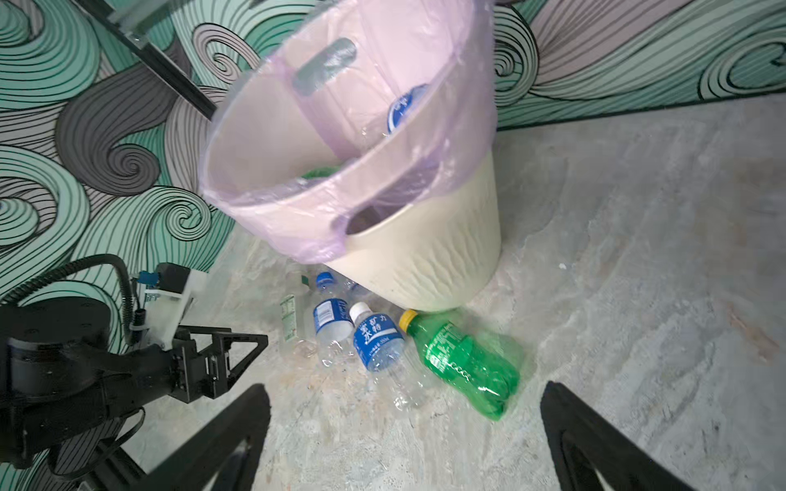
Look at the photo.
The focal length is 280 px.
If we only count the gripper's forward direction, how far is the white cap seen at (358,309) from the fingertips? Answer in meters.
0.271 meters

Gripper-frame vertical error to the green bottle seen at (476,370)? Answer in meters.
0.172 meters down

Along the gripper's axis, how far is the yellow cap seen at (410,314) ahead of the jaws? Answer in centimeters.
23.9 centimeters

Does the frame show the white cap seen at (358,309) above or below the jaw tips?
above

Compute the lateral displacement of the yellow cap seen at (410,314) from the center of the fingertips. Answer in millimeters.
14 millimeters to the right

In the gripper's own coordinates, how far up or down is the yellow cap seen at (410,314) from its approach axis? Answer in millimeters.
170 millimeters down

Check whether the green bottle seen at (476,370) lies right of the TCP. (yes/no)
yes

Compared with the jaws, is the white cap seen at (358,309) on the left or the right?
left

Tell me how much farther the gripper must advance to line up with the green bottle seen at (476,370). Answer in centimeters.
15.3 centimeters

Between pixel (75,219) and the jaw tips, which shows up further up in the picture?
pixel (75,219)

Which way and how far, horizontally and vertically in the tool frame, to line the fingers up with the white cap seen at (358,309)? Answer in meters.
0.064 meters to the left / 0.188 meters down

